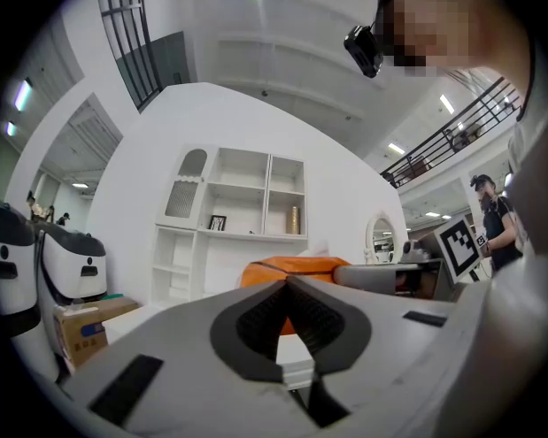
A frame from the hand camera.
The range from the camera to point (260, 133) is 1.30 m.
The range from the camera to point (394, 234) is 1.24 m.
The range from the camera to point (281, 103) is 3.20 m.
